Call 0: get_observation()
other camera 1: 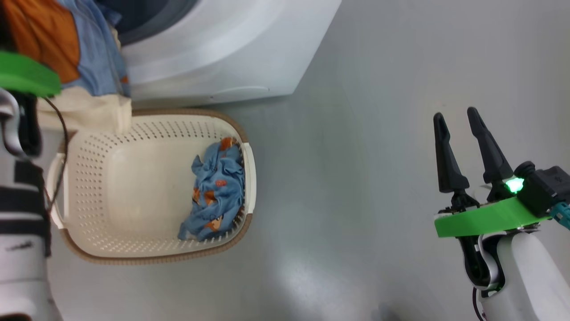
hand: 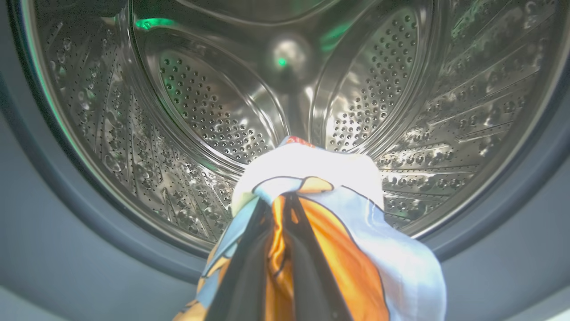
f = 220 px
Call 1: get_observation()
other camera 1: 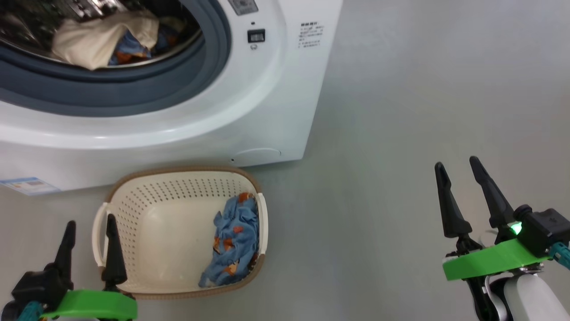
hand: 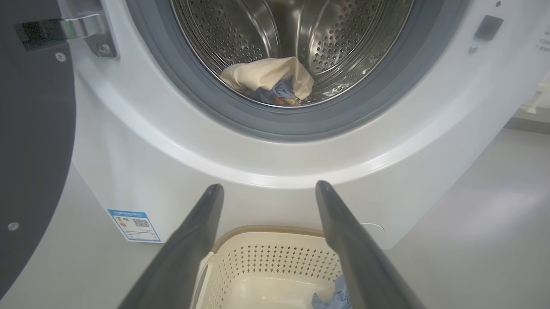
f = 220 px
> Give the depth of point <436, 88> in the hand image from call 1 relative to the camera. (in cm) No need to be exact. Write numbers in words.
twenty-six centimetres
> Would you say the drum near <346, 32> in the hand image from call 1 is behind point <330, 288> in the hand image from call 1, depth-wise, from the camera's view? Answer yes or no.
yes
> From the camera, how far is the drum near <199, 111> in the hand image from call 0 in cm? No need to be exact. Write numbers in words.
forty-two centimetres
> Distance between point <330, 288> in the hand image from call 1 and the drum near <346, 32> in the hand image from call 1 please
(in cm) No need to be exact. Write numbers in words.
sixty-one centimetres
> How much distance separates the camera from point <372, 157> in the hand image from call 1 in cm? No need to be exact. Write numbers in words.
thirty-two centimetres
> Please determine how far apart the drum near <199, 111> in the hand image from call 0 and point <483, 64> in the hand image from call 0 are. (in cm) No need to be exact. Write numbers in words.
forty-five centimetres
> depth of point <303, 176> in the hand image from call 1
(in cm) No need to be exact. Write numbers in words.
thirty-four centimetres
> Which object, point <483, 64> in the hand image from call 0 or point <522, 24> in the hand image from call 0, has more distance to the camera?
point <483, 64> in the hand image from call 0
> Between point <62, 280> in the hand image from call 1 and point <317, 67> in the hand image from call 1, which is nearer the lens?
point <62, 280> in the hand image from call 1
